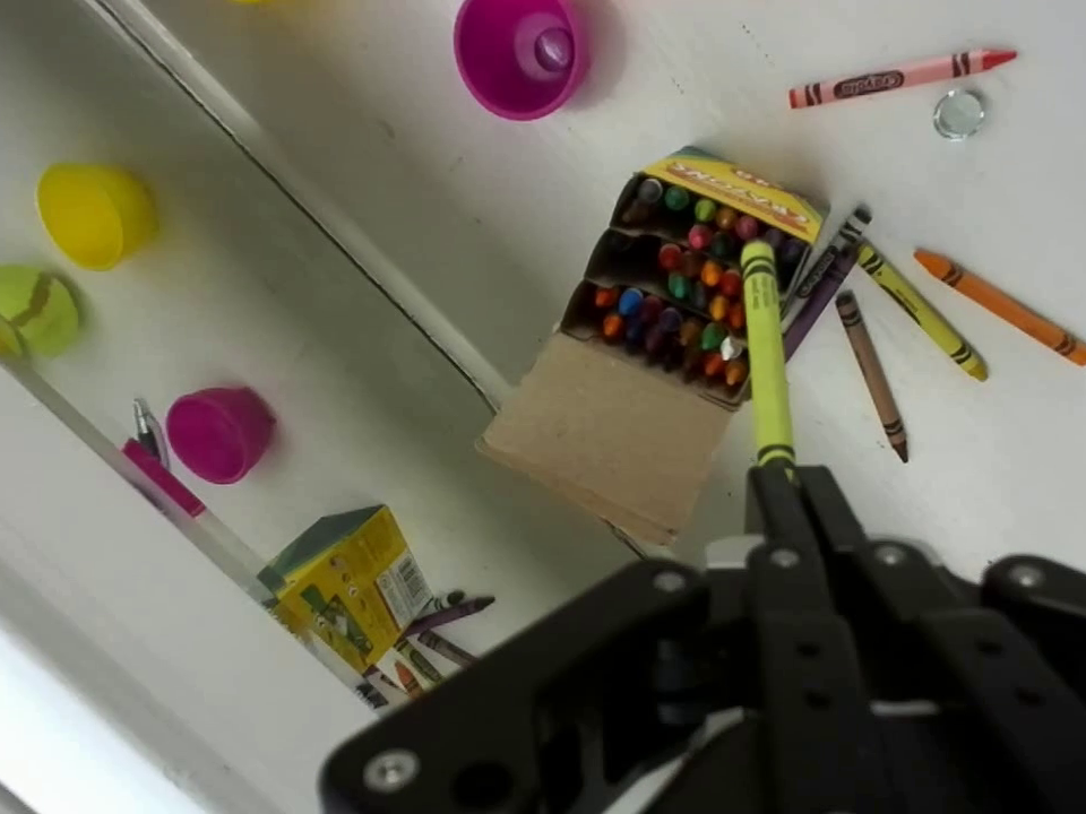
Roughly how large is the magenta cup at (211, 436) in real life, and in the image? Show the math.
True size ≈ 6.1 cm
Edge pixels: (184, 464), (255, 393)
Size in pixels = √((255 - 184)² + (464 - 393)²) = 100 px
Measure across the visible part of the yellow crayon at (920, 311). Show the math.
True size ≈ 8.6 cm
Edge pixels: (859, 249), (986, 378)
Size in pixels = √((986 - 859)² + (378 - 249)²) = 181 px
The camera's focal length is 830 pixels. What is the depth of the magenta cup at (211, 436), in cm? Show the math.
Depth = focal length · true size / size in pixels = 830 · 6.1 / 100 = 50.6 cm
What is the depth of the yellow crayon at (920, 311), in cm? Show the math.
Depth = focal length · true size / size in pixels = 830 · 8.6 / 181 = 39.4 cm
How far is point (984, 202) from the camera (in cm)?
36.6
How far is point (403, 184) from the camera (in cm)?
43.2
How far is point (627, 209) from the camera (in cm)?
31.1
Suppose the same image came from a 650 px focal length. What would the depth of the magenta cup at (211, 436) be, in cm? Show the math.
Depth = focal length · true size / size in pixels = 650 · 6.1 / 100 = 39.6 cm
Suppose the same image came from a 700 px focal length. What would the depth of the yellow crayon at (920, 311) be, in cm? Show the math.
Depth = focal length · true size / size in pixels = 700 · 8.6 / 181 = 33.3 cm
